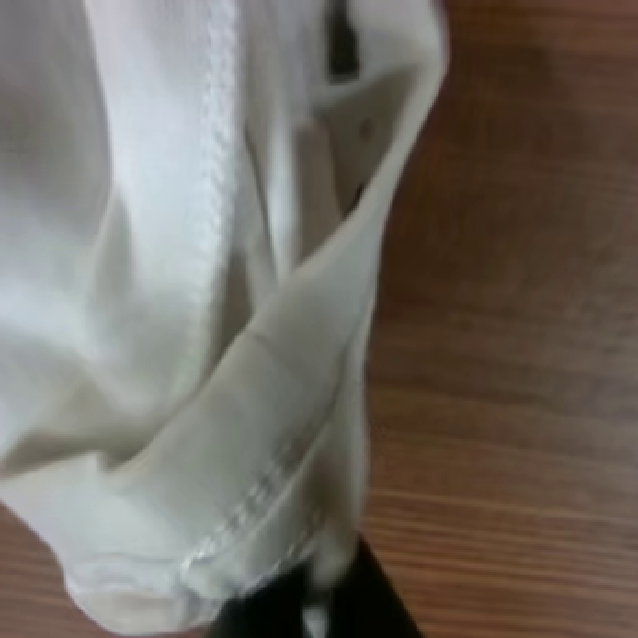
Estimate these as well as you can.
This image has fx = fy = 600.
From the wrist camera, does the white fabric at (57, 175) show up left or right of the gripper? left
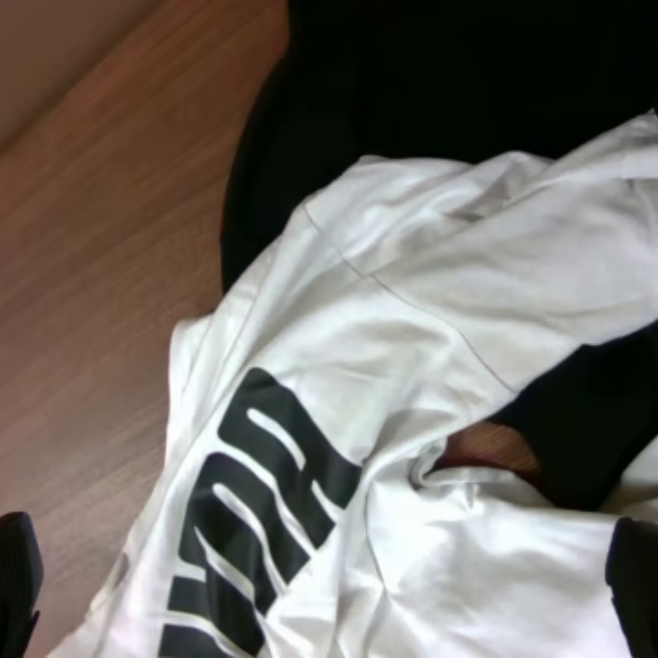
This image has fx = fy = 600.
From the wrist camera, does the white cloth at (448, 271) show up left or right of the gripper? right
